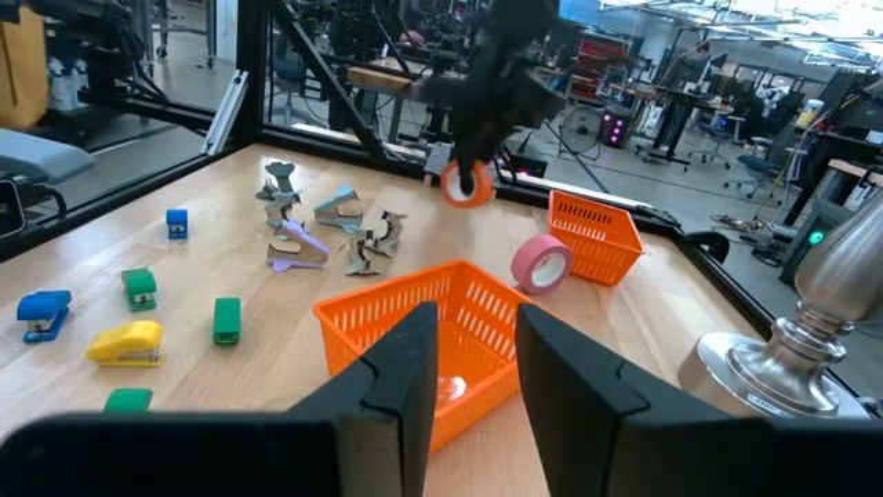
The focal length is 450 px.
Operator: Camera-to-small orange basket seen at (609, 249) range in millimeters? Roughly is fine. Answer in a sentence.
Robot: It's roughly 513 mm from the lens.
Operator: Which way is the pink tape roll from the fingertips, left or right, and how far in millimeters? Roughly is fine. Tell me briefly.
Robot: Looks like 95 mm right.
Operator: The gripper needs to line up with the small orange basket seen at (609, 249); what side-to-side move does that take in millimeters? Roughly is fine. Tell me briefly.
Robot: 184 mm right, roughly.
